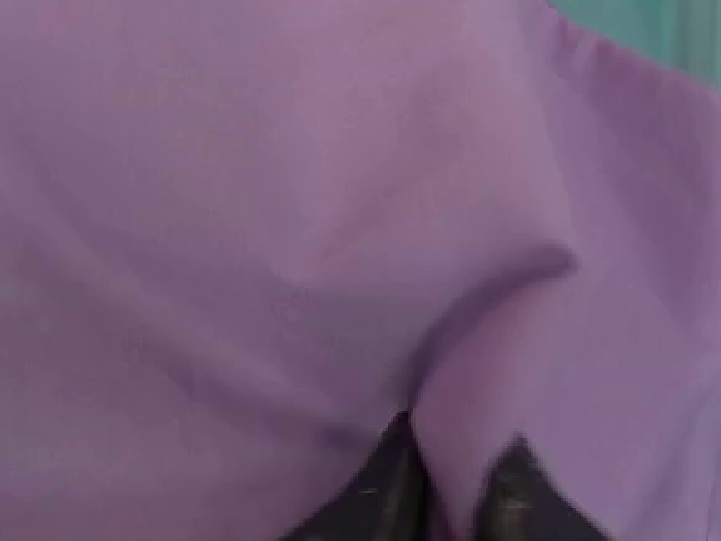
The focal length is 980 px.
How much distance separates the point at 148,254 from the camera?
0.17m

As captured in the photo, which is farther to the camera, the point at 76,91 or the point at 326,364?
the point at 76,91

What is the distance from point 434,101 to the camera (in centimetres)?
16.9

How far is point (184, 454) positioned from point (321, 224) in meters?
0.04

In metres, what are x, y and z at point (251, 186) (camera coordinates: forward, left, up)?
(0.172, 0.018, 0.014)

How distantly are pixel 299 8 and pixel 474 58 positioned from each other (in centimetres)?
3.4

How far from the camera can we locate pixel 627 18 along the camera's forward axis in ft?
1.03

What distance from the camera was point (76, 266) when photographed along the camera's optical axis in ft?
0.59

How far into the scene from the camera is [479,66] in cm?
17.1

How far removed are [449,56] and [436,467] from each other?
0.263 feet

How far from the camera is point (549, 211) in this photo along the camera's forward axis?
15.3 centimetres

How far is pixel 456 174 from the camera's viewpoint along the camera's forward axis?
16.1 cm

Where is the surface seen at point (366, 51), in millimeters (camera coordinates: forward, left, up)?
(176, -1, 39)

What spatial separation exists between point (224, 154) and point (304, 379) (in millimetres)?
43

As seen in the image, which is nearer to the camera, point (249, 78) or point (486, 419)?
point (486, 419)

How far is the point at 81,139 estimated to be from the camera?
0.604 feet
